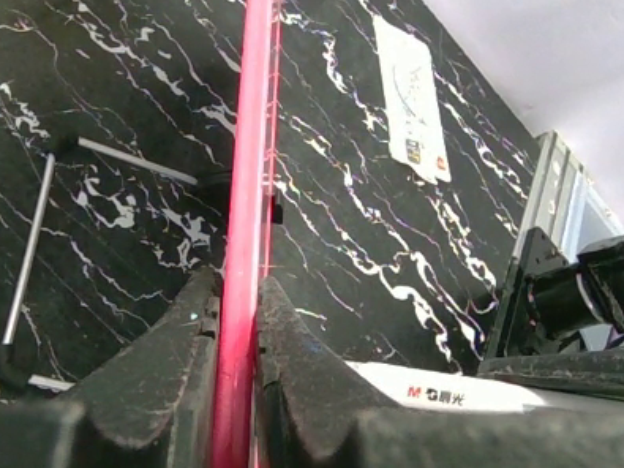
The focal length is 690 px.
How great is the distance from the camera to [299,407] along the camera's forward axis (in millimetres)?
76

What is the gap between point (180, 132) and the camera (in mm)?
477

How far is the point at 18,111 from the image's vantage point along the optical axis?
0.39 meters

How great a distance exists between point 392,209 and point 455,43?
0.31 meters

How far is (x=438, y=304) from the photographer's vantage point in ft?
2.01

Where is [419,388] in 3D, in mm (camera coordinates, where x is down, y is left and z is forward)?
(38, -26, 176)

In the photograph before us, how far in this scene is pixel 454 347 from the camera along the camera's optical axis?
0.60m

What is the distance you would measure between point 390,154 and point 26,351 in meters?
0.40

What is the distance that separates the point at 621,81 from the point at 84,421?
0.90 meters

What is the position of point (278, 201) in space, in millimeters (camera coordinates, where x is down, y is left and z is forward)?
(-25, 26, 517)

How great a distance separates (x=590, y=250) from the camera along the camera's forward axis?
64.0cm

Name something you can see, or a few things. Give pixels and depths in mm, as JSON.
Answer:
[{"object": "thin grey rod", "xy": [30, 249], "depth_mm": 367}]

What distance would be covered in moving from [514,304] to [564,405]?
51.2cm

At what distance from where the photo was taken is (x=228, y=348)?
11.6 centimetres

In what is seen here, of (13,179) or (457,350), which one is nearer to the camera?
(13,179)

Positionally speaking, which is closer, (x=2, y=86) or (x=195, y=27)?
(x=2, y=86)

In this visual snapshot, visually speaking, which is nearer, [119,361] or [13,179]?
[119,361]

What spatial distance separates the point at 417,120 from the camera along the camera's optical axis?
70.1cm
